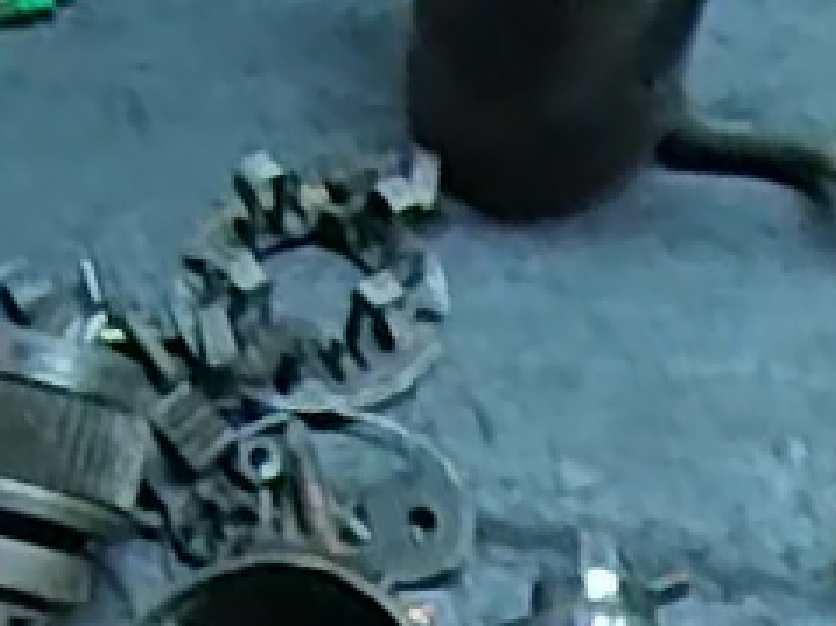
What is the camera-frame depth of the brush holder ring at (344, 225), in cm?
54.5
